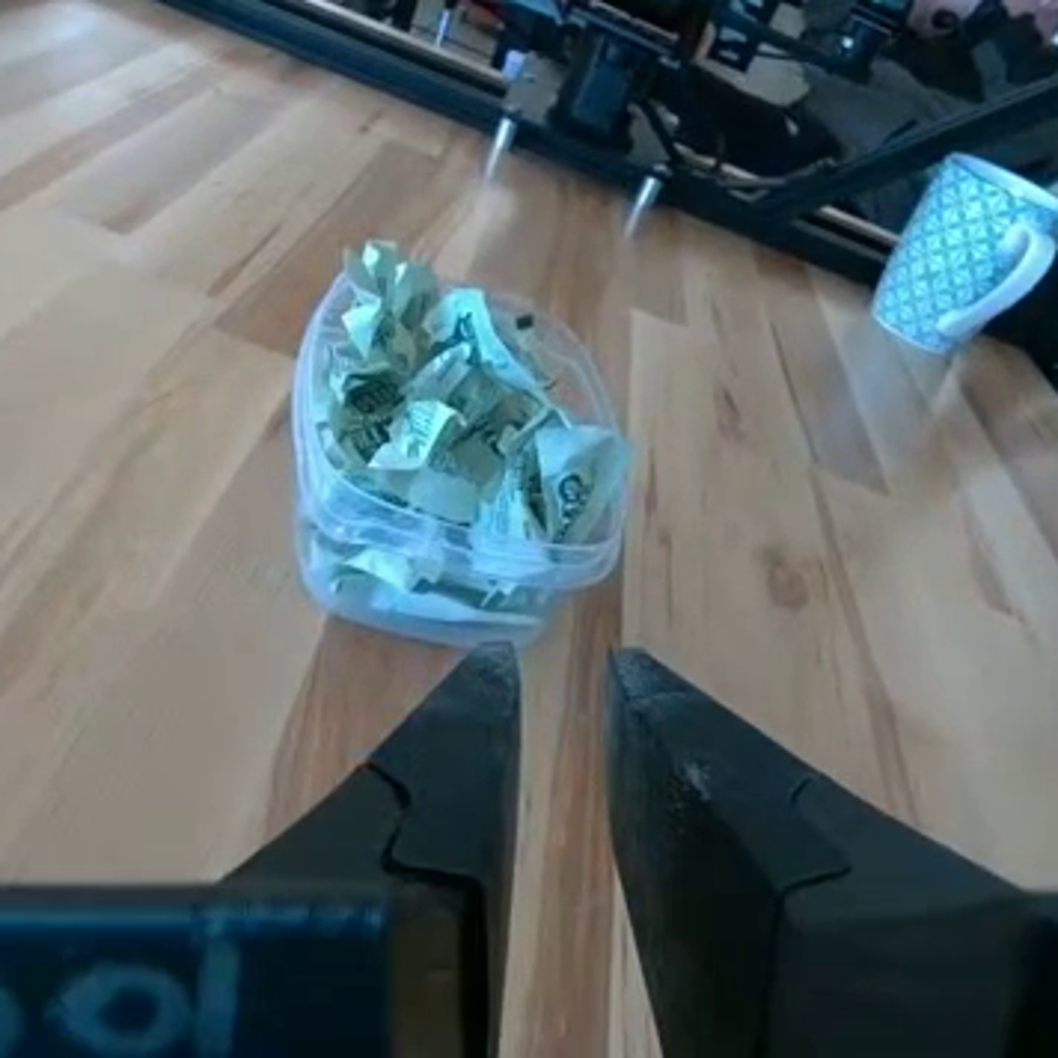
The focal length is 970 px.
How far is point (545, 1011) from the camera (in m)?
0.203
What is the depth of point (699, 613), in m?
0.328
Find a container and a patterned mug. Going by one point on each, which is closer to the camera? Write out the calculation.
Container: pixel (352, 521), depth ≈ 24.8 cm
Patterned mug: pixel (973, 257), depth ≈ 58.6 cm
Comparison: 24.8 < 58.6
Closer to the camera: container
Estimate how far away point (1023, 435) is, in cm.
57.4
